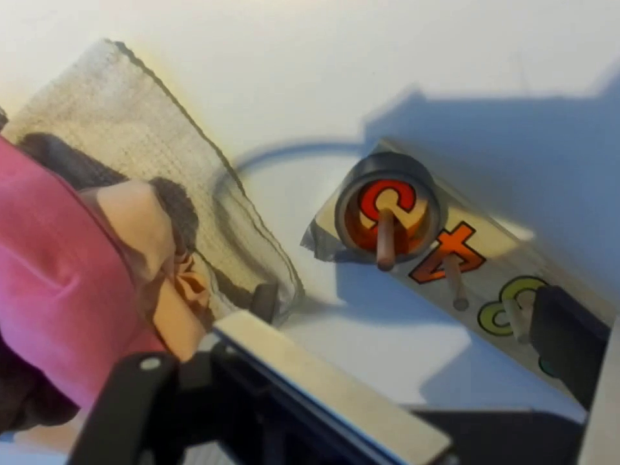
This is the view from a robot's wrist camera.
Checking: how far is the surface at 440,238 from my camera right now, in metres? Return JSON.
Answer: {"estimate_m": 0.233}
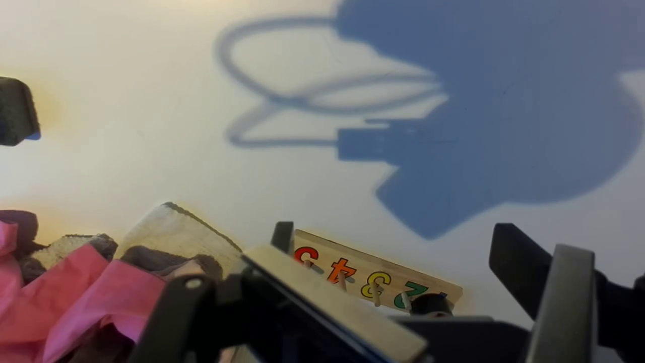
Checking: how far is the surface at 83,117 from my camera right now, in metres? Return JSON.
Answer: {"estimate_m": 0.324}
